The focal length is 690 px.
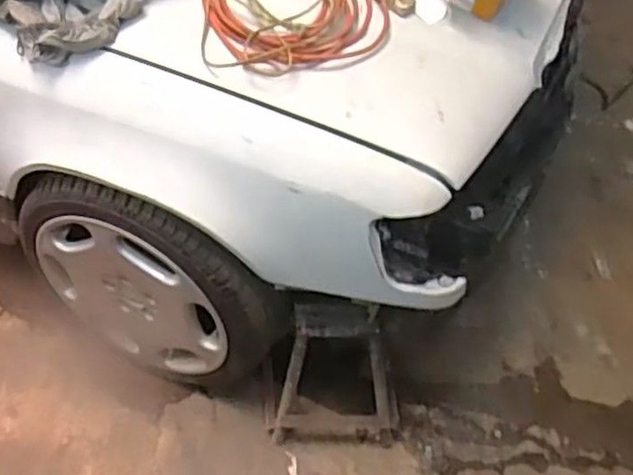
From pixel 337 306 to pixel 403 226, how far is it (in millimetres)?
246

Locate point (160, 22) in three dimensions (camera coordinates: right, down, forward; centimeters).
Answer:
(-29.1, -40.5, 124.4)

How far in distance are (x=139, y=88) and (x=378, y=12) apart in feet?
1.57

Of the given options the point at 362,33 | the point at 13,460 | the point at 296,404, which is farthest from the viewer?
the point at 296,404

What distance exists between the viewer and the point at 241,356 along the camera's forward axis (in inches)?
57.59

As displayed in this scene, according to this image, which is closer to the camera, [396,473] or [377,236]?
[377,236]

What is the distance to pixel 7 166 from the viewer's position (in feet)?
4.49

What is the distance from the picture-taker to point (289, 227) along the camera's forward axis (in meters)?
1.24

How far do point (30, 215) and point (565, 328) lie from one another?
1.37 meters

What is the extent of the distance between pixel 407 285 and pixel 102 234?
617mm

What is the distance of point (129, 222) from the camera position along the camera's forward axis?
130.9 cm

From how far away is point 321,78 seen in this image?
3.985ft

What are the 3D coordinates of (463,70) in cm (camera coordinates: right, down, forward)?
(26.0, -30.3, 128.0)

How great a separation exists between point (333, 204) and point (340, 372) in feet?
2.18

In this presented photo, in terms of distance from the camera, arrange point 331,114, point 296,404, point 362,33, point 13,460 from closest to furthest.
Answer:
point 331,114, point 362,33, point 13,460, point 296,404

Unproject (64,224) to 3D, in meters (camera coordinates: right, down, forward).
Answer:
(-0.549, -0.028, 1.447)

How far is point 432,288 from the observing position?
1317 millimetres

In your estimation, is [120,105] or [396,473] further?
[396,473]

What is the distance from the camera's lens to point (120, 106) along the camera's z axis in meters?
1.19

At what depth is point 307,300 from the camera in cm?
147.8

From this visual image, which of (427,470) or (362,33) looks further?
(427,470)

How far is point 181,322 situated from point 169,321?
1.18 inches

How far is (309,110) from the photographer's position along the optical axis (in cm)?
118.0
